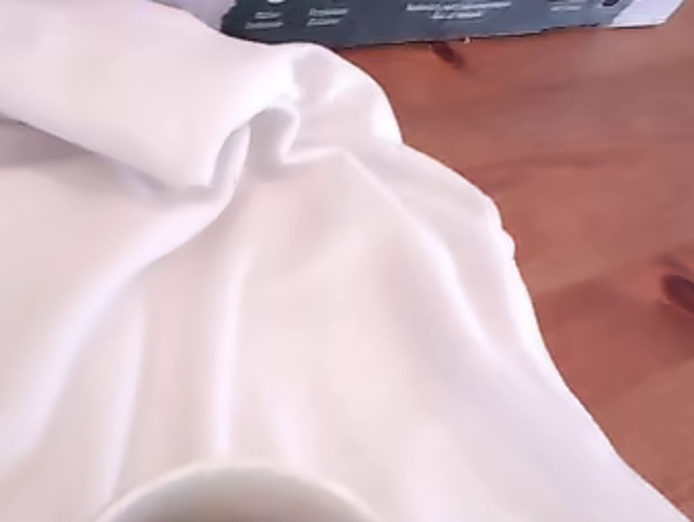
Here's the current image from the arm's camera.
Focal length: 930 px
Question: Depth of pixel (627,140) from the viewer? I need it in inches. Answer in JSON.
Answer: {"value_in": 18.6}

Question: Give me the depth of pixel (70,52). I need it in inches. Answer in JSON.
Answer: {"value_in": 12.6}

Question: How far is pixel (204,309) from me, looking through this camera? I need it in inches. Answer in JSON.
Answer: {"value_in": 12.0}

Question: How far is pixel (352,91) to pixel (627,140)? I need it in inches. Answer in JSON.
Answer: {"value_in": 6.3}

